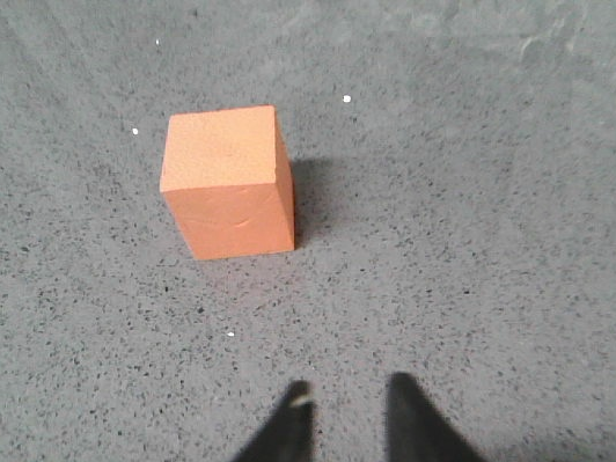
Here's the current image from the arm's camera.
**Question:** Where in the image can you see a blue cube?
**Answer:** not in frame

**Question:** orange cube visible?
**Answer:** yep

